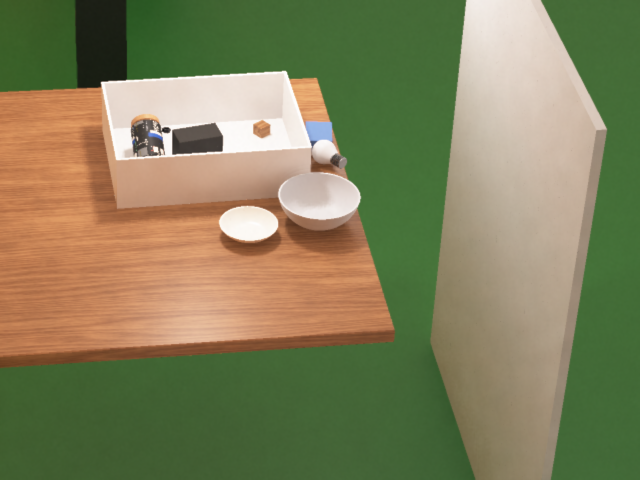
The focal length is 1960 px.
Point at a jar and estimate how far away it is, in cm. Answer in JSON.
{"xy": [147, 136], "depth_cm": 408.2}
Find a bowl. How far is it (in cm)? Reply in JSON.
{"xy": [319, 200], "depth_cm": 404.5}
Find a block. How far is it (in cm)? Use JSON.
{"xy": [261, 129], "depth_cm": 422.3}
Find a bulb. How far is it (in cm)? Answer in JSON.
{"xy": [328, 154], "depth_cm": 413.9}
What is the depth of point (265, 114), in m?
4.294
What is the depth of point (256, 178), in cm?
402.7
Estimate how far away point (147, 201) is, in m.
4.009
